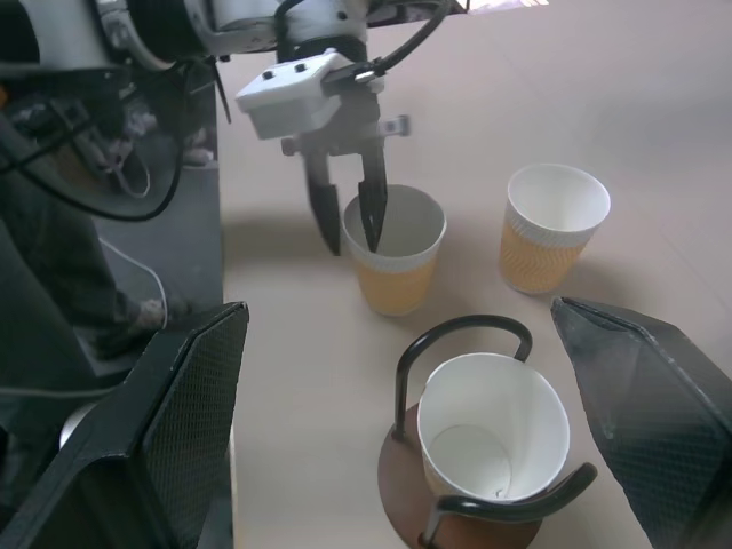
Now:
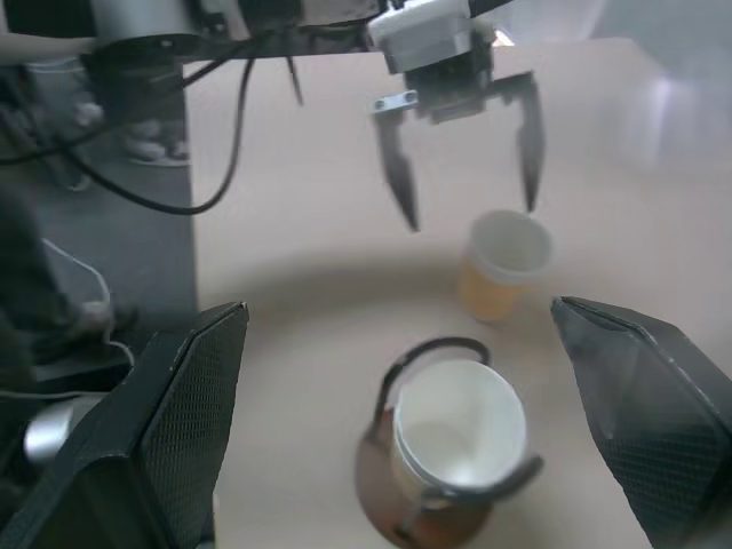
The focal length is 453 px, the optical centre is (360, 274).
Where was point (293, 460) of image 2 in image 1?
[309, 455]
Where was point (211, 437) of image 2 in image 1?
on the gripper
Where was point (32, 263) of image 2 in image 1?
[89, 264]
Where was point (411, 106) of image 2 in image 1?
moved
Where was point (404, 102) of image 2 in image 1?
moved
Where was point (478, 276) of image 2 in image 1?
[521, 244]
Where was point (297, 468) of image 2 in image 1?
[314, 464]
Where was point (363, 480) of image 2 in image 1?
[387, 480]
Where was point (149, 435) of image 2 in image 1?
on the gripper
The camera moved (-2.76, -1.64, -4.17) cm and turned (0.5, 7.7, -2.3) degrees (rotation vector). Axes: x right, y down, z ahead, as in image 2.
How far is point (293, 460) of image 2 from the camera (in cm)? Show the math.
Match in image 1: (309, 455)
Lens distortion: small
With the camera's turn undone = (309, 455) rotated by (-0.5, -7.7, 2.3) degrees = (238, 461)
Parallax in x = 238 - 293 = -55 px
Pixels from centre = 238 - 360 = -122 px
Depth = (focal length * move right - pixels from centre * move ahead) / parallax = (453 * (-2.76) - (-122) * (-4.17)) / (-55) = (-1250.28 - 508.74) / (-55) = -1759.02 / (-55) = 32.0 cm
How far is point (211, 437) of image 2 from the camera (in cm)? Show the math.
Match in image 1: it moves with the camera, so can't triangulate
Depth: about 7.8 cm
